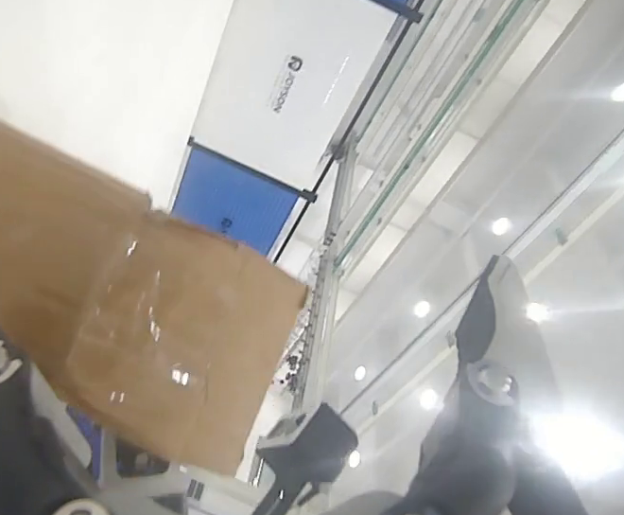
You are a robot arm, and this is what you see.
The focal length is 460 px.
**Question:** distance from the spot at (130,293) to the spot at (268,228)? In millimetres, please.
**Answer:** 3483 mm

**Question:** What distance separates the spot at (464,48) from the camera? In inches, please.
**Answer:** 207.4 in from the camera.

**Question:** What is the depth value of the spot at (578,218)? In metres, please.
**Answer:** The depth is 4.988 m.

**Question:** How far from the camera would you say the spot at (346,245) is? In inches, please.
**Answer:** It's about 268.8 in away.

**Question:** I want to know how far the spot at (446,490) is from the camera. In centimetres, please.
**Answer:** It's roughly 7.3 cm from the lens.

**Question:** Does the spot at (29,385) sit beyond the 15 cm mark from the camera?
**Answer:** no

